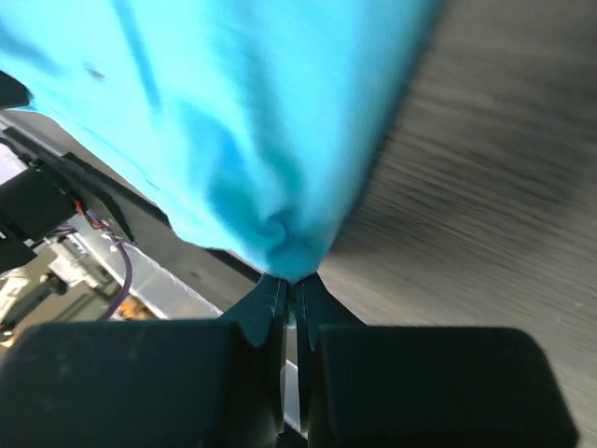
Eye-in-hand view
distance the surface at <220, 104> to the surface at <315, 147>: 4 cm
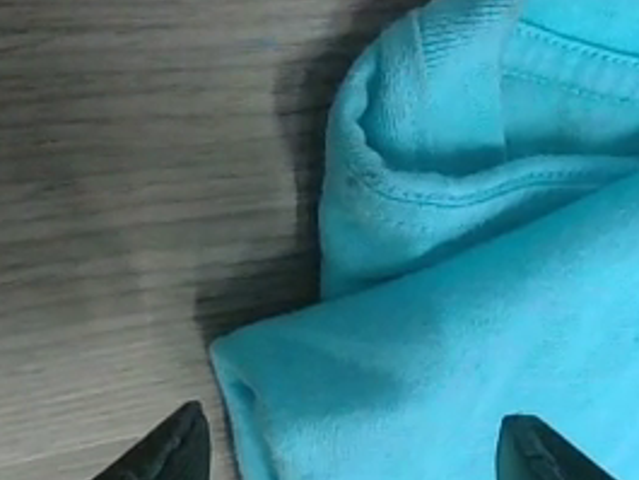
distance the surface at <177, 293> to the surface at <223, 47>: 4 cm
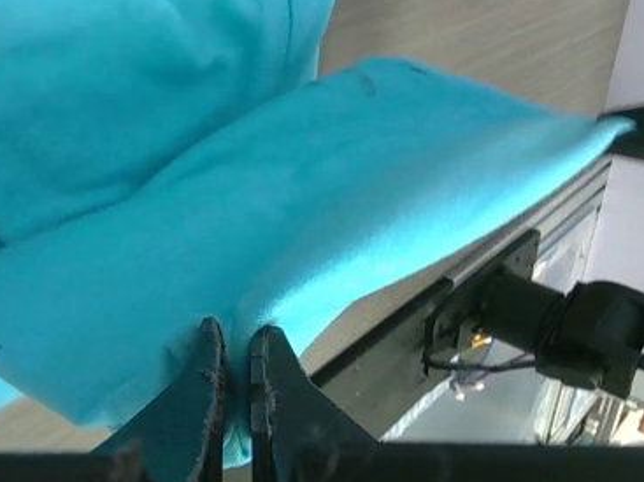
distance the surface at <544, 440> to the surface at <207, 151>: 96 cm
